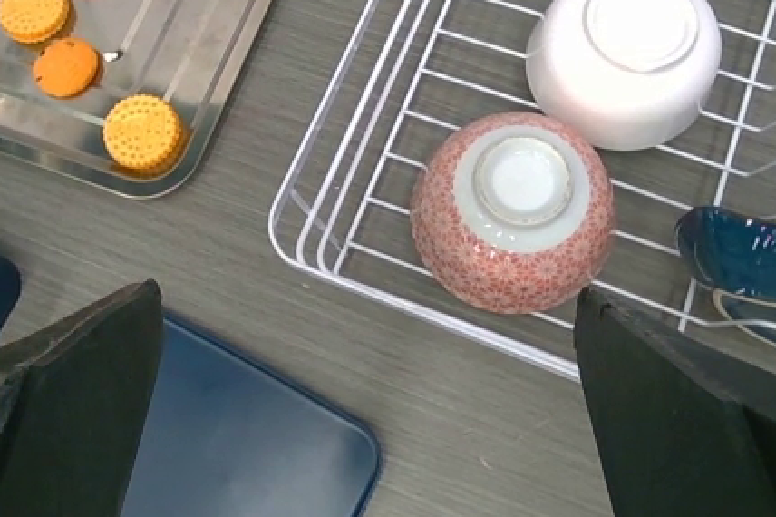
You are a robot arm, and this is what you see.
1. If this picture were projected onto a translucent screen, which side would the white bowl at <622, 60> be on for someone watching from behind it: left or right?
left
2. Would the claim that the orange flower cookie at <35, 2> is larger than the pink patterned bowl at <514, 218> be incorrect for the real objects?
yes
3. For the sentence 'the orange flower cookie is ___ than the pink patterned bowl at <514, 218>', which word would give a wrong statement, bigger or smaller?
bigger
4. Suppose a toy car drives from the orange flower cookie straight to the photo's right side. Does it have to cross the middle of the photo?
yes
